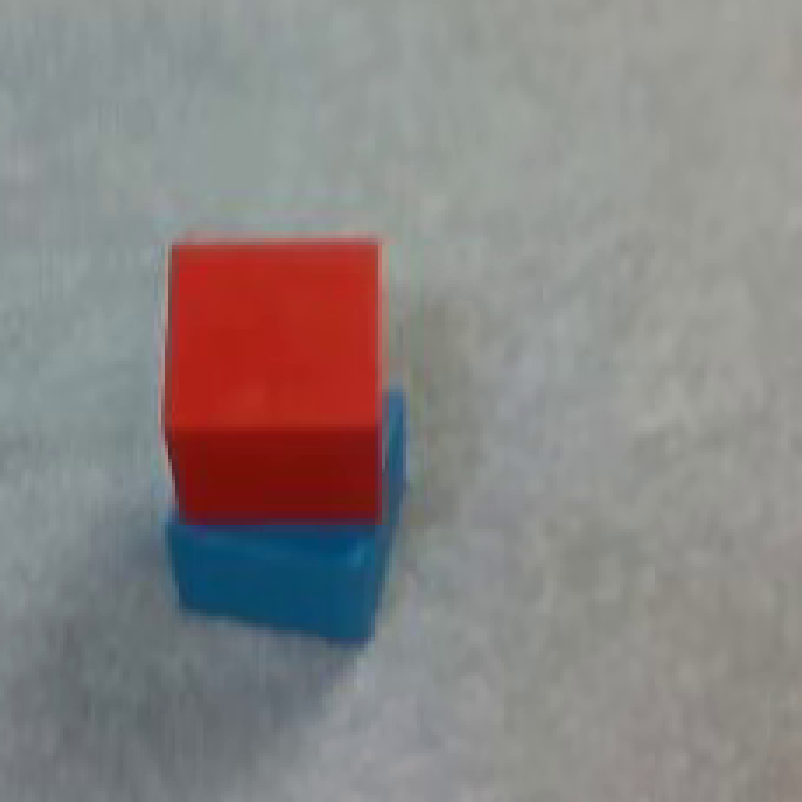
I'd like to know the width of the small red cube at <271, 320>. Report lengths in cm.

Approximately 3.8 cm.

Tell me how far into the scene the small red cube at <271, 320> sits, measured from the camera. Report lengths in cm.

Roughly 39.0 cm.

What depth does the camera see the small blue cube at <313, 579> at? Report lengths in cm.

I'd say 41.5 cm.

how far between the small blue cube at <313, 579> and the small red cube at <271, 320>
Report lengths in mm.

The distance is about 57 mm.

